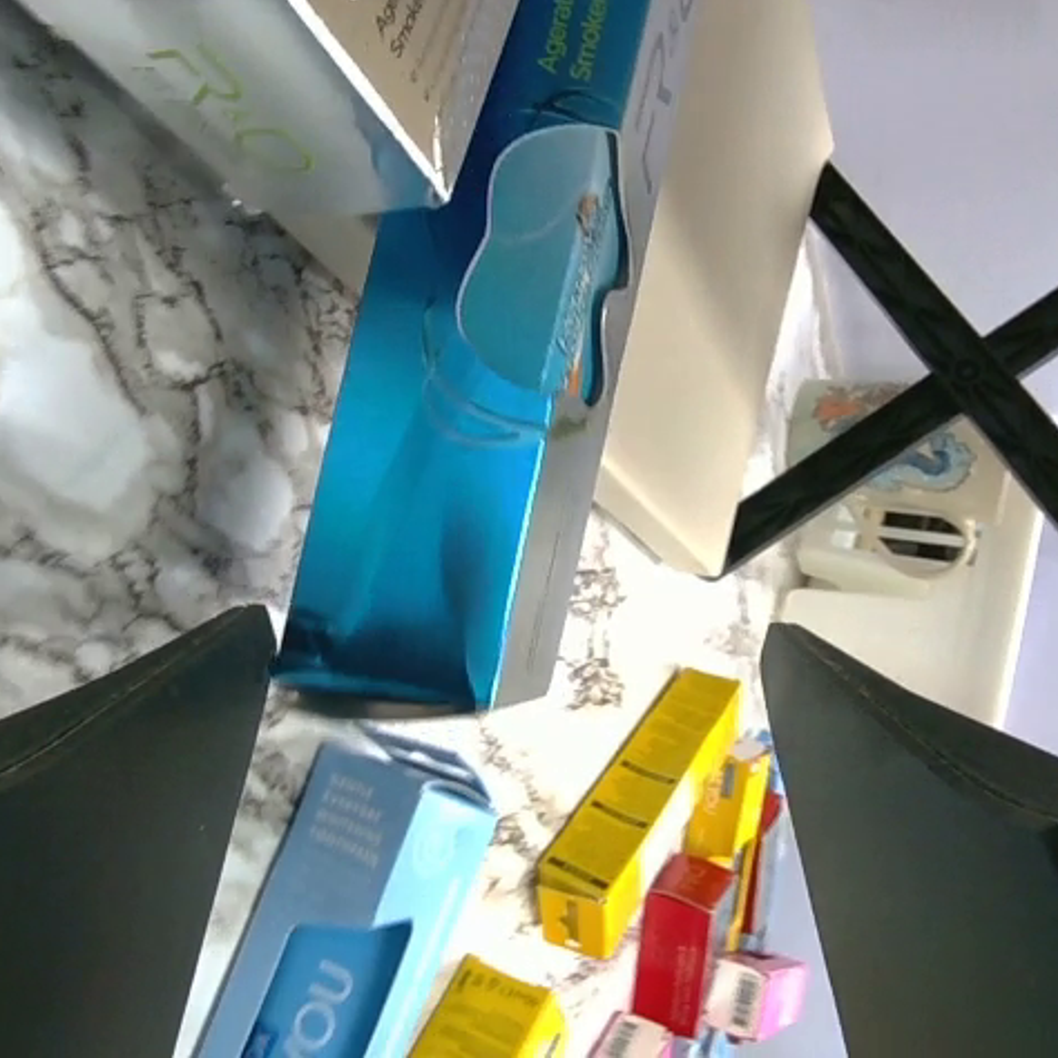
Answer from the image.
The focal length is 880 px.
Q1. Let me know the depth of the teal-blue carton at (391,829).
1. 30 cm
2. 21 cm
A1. 2

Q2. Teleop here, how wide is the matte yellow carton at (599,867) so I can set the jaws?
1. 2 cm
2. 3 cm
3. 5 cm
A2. 3

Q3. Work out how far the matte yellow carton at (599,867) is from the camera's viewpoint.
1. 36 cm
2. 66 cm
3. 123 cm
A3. 1

